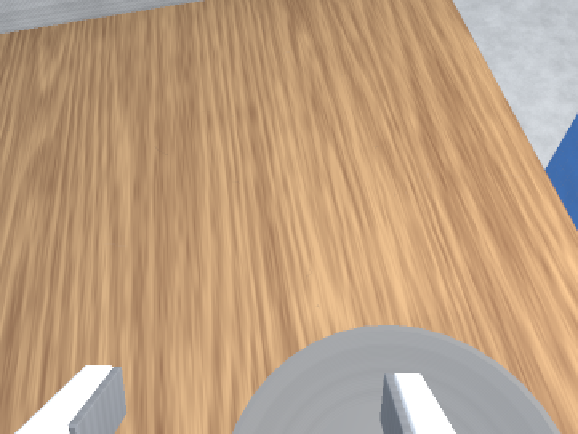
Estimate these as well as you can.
Hand cam up/down from the gripper axis for the point at (351, 82):
Up
the point at (119, 341) L/R of the fingertips:
Left
the point at (109, 217) left-right relation to gripper:
Left
the point at (351, 82) approach depth from fingertips:
31.6 centimeters
lateral correction for the point at (351, 82):
Right
